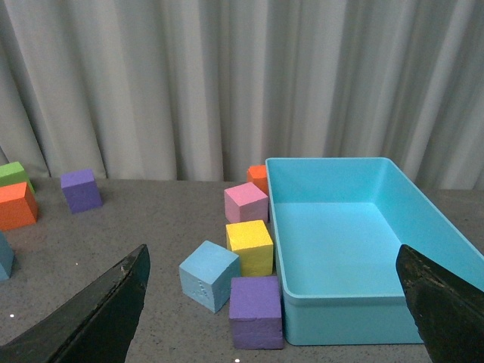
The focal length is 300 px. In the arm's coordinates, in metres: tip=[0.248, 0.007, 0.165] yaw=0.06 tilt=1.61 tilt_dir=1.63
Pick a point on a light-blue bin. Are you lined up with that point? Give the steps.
Light-blue bin: pixel (348, 324)
Spot straight below the gripper: below the picture
Error right in the picture ≈ 0.104 m
Error up in the picture ≈ 0.145 m
Picture right, in the arm's axes = (cos(yaw), sin(yaw)) = (cos(0.06), sin(0.06)) = (0.998, 0.060)
Picture up, in the arm's axes = (-sin(yaw), cos(yaw)) = (-0.060, 0.998)
Move = error right × picture right + error up × picture up = 0.104 × (0.998, 0.060) + 0.145 × (-0.060, 0.998) = (0.095, 0.151) m
Target = tip + move = (0.248, 0.007) + (0.095, 0.151) = (0.343, 0.158) m
Length of the move = √(0.095² + 0.151²) = 0.178 m
Lined up (within 0.02 m)? 0.178 ≥ 0.02, so no
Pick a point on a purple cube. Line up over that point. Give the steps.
Purple cube: pixel (255, 310)
Spot straight below the gripper: below the picture
Error right in the picture ≈ 0.000 m
Error up in the picture ≈ 0.155 m
Picture right, in the arm's axes = (cos(yaw), sin(yaw)) = (cos(0.06), sin(0.06)) = (0.998, 0.060)
Picture up, in the arm's axes = (-sin(yaw), cos(yaw)) = (-0.060, 0.998)
Move = error right × picture right + error up × picture up = 0.000 × (0.998, 0.060) + 0.155 × (-0.060, 0.998) = (-0.009, 0.155) m
Target = tip + move = (0.248, 0.007) + (-0.009, 0.155) = (0.239, 0.162) m
Length of the move = √((-0.009)² + 0.155²) = 0.155 m
Lined up before the move (within 0.02 m)? 0.155 ≥ 0.02, so no
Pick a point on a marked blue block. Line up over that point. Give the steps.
Marked blue block: pixel (209, 274)
Spot straight below the gripper: below the picture
Error right in the picture ≈ -0.057 m
Error up in the picture ≈ 0.214 m
Picture right, in the arm's axes = (cos(yaw), sin(yaw)) = (cos(0.06), sin(0.06)) = (0.998, 0.060)
Picture up, in the arm's axes = (-sin(yaw), cos(yaw)) = (-0.060, 0.998)
Move = error right × picture right + error up × picture up = -0.057 × (0.998, 0.060) + 0.214 × (-0.060, 0.998) = (-0.070, 0.210) m
Target = tip + move = (0.248, 0.007) + (-0.070, 0.210) = (0.178, 0.217) m
Length of the move = √((-0.070)² + 0.210²) = 0.221 m
Lined up before the move (within 0.02 m)? 0.221 ≥ 0.02, so no
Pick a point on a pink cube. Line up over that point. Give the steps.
Pink cube: pixel (246, 202)
Spot straight below the gripper: below the picture
Error right in the picture ≈ -0.009 m
Error up in the picture ≈ 0.371 m
Picture right, in the arm's axes = (cos(yaw), sin(yaw)) = (cos(0.06), sin(0.06)) = (0.998, 0.060)
Picture up, in the arm's axes = (-sin(yaw), cos(yaw)) = (-0.060, 0.998)
Move = error right × picture right + error up × picture up = -0.009 × (0.998, 0.060) + 0.371 × (-0.060, 0.998) = (-0.031, 0.370) m
Target = tip + move = (0.248, 0.007) + (-0.031, 0.370) = (0.217, 0.377) m
Length of the move = √((-0.031)² + 0.370²) = 0.371 m
Lined up before the move (within 0.02 m)? 0.371 ≥ 0.02, so no
